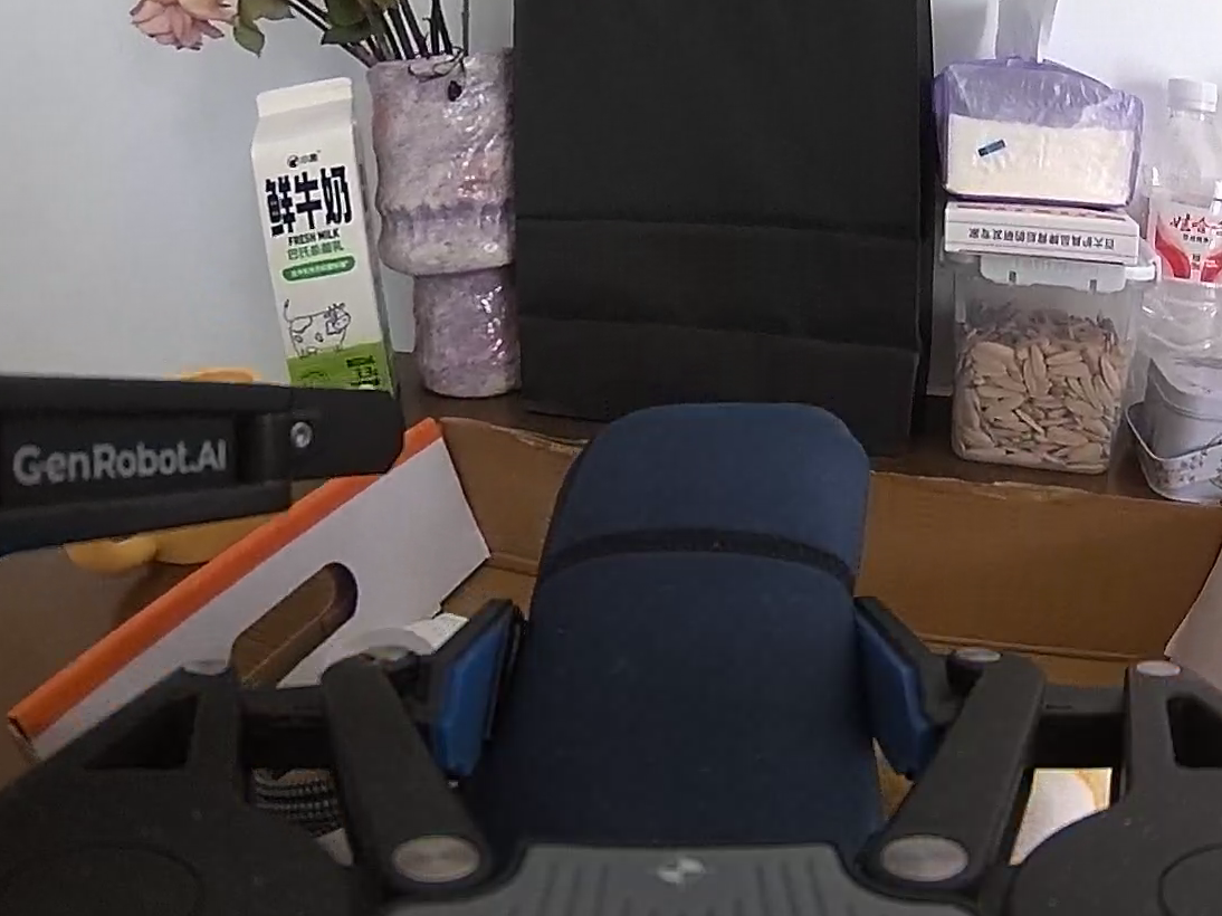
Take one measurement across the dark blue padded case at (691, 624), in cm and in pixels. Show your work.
True size ≈ 4.9 cm
Opposite edges: (528, 622), (855, 628)
Apparent size = sqrt((855 - 528)^2 + (628 - 622)^2) = 327 px
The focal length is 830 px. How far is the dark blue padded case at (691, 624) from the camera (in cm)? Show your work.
Distance from the camera = focal length * true size / apparent size = 830 * 4.9 / 327 = 12.4 cm
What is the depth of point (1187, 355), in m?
0.43
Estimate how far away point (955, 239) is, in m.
0.38
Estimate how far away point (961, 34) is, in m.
0.47
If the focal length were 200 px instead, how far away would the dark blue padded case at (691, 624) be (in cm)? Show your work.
Distance from the camera = focal length * true size / apparent size = 200 * 4.9 / 327 = 3.0 cm
